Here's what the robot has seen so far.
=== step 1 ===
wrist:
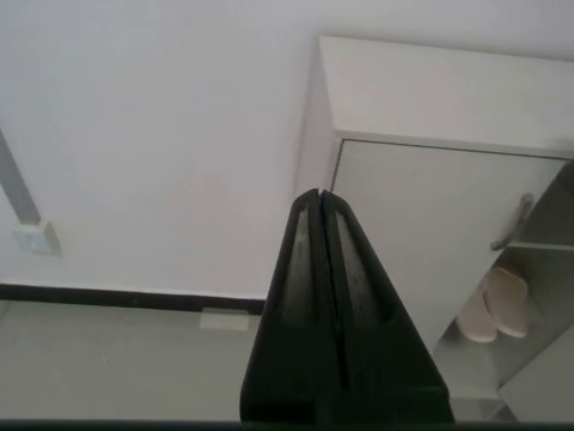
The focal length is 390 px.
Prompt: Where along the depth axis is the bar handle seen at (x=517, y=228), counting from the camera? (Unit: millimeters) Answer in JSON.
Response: {"estimate_mm": 389}

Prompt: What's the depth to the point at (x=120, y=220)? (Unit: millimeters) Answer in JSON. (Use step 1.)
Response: {"estimate_mm": 703}

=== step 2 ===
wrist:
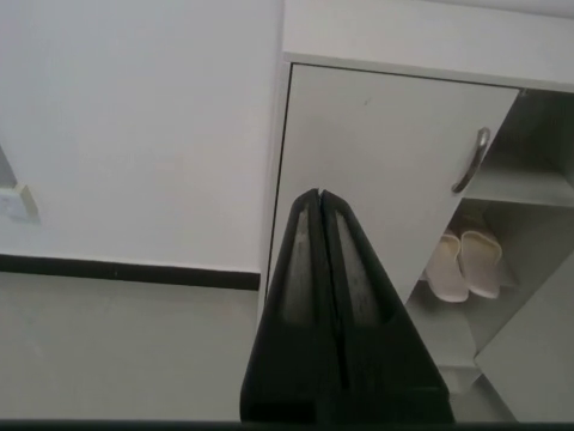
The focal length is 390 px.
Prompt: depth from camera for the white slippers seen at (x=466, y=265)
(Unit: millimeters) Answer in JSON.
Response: {"estimate_mm": 629}

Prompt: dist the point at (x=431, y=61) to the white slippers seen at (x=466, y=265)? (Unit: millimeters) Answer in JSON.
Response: {"estimate_mm": 400}

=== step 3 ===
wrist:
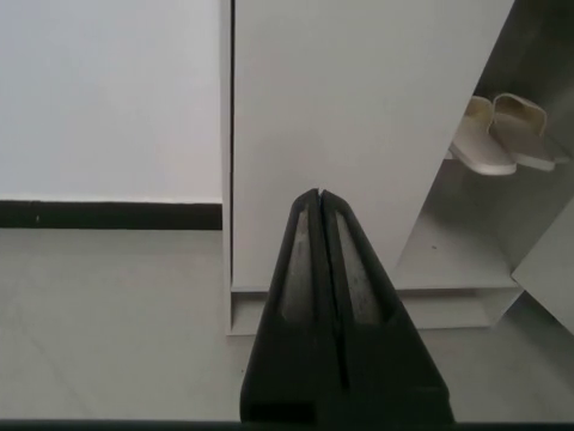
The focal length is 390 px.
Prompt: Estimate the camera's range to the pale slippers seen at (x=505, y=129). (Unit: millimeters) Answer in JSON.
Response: {"estimate_mm": 464}

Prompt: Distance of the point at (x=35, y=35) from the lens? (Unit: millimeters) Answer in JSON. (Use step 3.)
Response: {"estimate_mm": 472}

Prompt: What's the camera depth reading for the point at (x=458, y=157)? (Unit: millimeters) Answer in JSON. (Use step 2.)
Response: {"estimate_mm": 388}

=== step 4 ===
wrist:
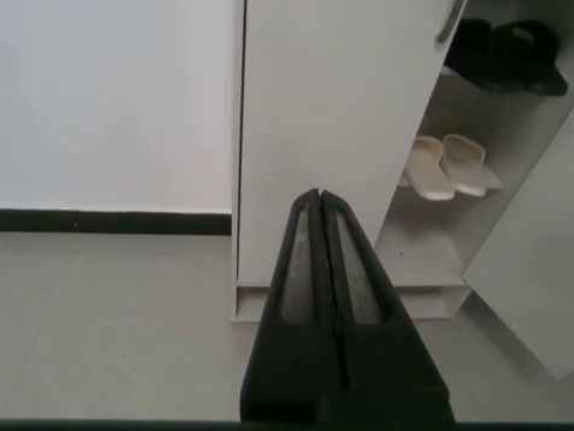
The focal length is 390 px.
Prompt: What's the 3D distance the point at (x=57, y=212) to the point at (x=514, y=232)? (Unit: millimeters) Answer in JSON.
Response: {"estimate_mm": 802}

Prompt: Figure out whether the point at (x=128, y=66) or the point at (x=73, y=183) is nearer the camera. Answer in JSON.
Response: {"estimate": "point at (x=128, y=66)"}

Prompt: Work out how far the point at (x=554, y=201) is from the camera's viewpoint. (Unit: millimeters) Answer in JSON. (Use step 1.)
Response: {"estimate_mm": 567}

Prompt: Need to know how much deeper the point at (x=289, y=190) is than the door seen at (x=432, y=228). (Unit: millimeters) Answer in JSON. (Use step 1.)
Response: {"estimate_mm": 268}

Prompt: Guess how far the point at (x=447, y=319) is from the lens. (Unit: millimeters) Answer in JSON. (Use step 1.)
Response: {"estimate_mm": 513}

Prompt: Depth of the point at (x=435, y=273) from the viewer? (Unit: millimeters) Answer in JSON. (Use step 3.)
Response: {"estimate_mm": 539}

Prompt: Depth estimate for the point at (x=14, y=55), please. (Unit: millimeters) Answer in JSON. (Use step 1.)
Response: {"estimate_mm": 507}

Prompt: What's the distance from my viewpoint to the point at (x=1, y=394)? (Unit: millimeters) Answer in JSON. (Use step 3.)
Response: {"estimate_mm": 473}

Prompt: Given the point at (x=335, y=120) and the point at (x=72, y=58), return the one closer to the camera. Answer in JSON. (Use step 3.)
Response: {"estimate": "point at (x=335, y=120)"}

